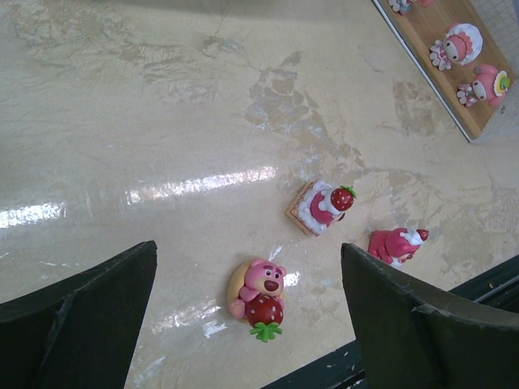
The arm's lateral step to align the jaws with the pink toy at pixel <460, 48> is 27cm right.
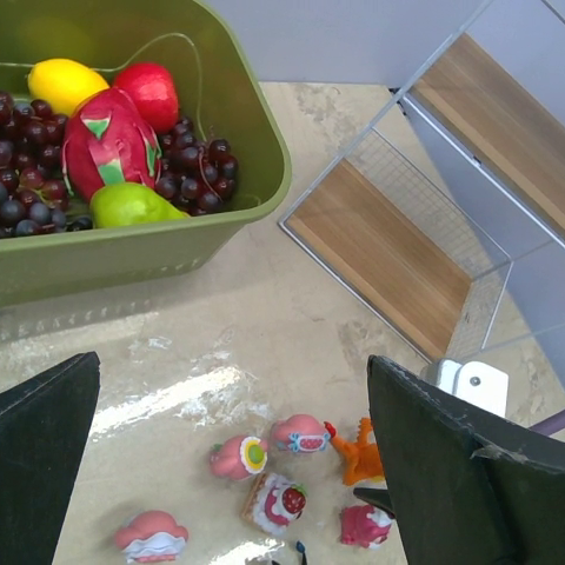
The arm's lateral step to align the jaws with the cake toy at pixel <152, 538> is 7cm left.
